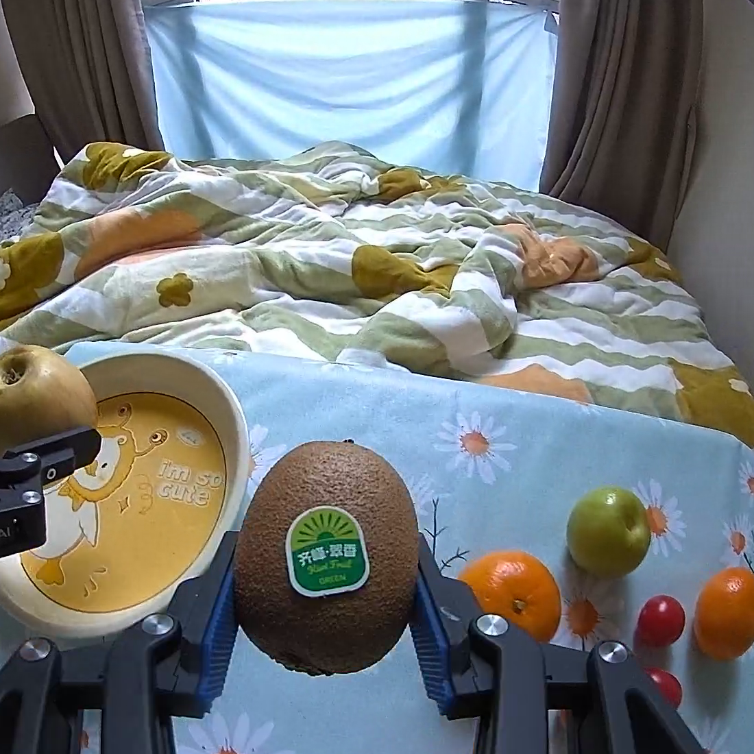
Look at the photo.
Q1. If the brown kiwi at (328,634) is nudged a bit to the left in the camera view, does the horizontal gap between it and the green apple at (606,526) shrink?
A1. no

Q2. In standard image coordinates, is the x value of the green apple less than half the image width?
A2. no

